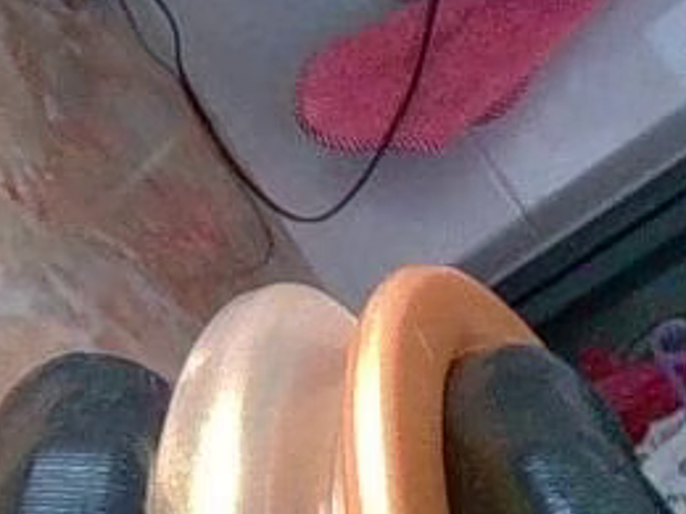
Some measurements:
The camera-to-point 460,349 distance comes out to 101 mm.
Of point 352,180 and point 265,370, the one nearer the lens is point 265,370.
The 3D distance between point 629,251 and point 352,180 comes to 225 mm.
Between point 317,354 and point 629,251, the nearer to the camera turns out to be point 317,354.
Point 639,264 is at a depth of 885 mm.
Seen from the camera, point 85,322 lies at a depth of 409 mm.
